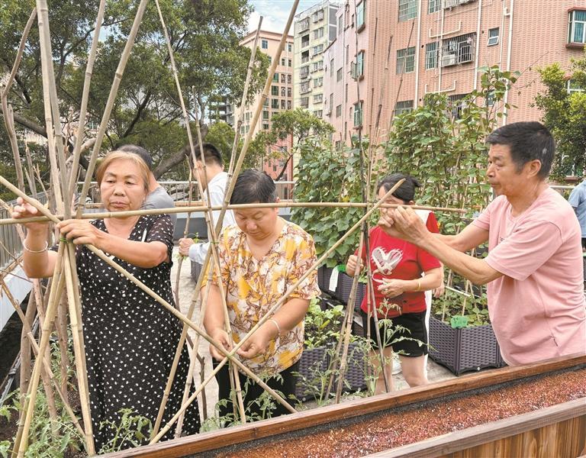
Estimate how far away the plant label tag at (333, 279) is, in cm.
270.6
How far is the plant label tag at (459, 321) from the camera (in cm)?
310.0
